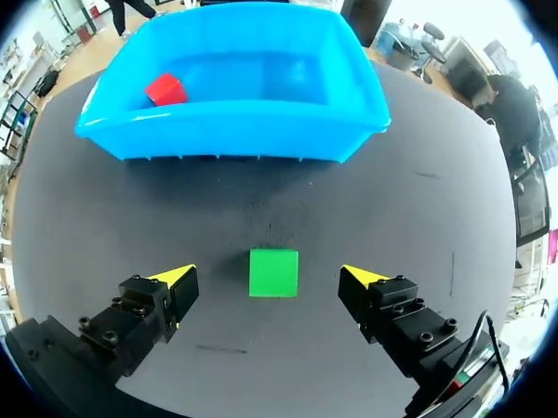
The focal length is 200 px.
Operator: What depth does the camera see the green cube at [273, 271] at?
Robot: Measured from the camera, the green cube at [273, 271] is 0.116 metres away.
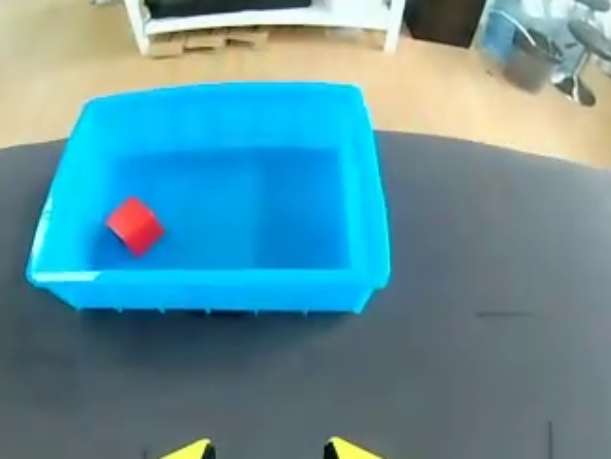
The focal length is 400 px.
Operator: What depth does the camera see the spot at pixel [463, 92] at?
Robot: Measured from the camera, the spot at pixel [463, 92] is 1.582 metres away.
